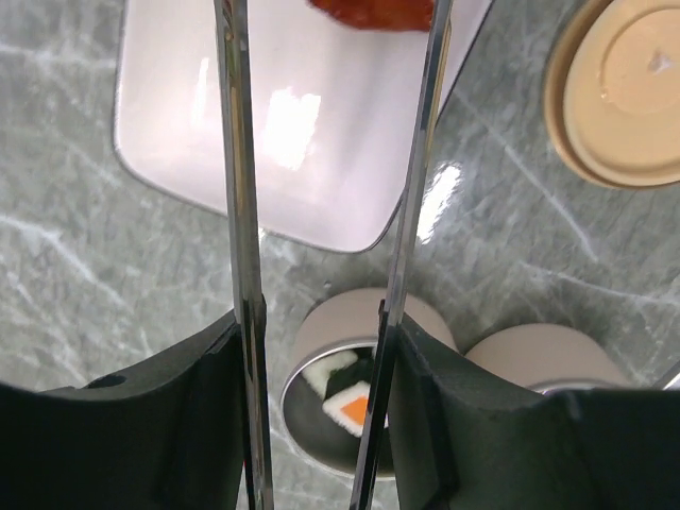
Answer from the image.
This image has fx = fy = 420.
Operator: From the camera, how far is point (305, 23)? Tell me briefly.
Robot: Judging by eye, point (305, 23) is 204 mm from the camera.
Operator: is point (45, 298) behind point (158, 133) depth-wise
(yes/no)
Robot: Yes.
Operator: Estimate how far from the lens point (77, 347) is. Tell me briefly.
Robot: Point (77, 347) is at a depth of 322 mm.
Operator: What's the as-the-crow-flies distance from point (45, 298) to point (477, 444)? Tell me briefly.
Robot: The distance of point (45, 298) from point (477, 444) is about 343 mm.
